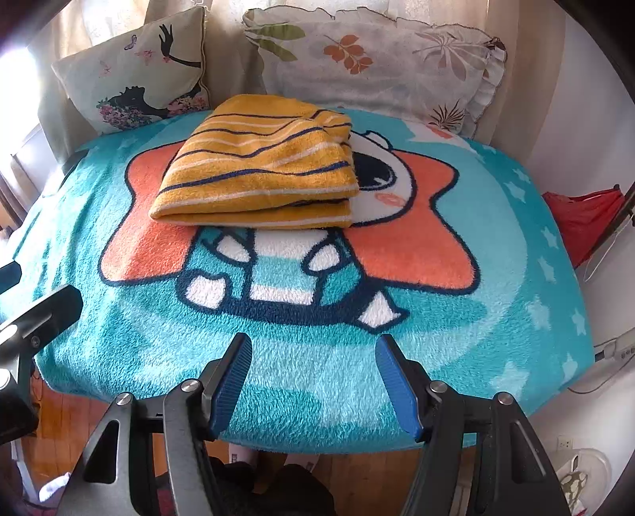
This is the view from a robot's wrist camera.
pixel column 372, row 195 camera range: 27 cm
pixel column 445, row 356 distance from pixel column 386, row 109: 42 cm
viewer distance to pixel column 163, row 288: 20 cm
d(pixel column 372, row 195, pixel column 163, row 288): 24 cm
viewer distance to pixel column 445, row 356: 18 cm
